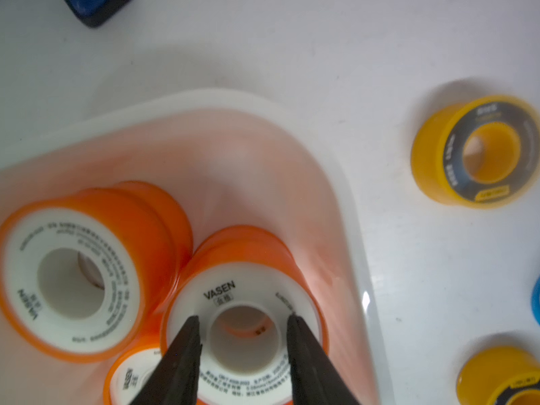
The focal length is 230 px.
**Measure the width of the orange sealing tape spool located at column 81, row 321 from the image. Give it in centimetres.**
6.7 centimetres

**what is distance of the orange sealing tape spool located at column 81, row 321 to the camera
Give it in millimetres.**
100 millimetres

